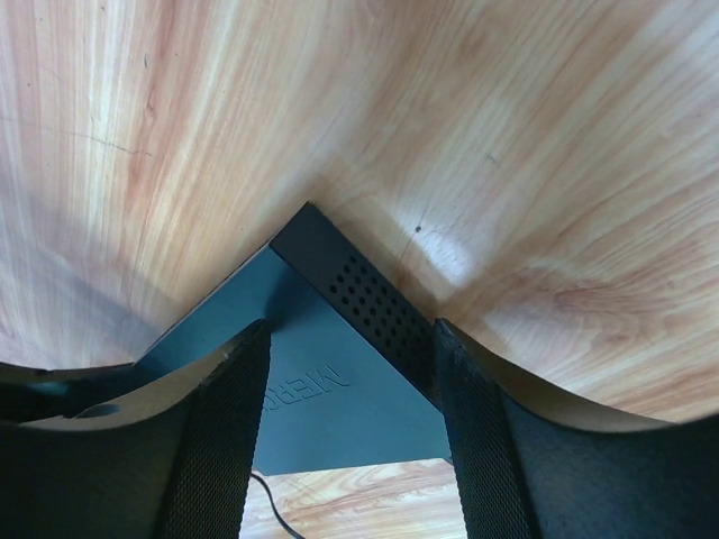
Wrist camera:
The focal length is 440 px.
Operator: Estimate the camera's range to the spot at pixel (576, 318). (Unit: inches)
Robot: Roughly 5.0 in.
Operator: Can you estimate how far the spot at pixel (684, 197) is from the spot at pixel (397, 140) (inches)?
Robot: About 2.7 in, straight-line.
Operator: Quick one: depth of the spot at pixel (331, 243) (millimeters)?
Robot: Looks like 138 mm.
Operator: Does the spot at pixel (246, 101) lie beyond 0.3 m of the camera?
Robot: no
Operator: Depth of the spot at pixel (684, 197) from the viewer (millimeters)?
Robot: Approximately 95 mm.
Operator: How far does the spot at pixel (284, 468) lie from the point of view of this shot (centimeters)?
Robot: The camera is 23.1 cm from the spot at pixel (284, 468).
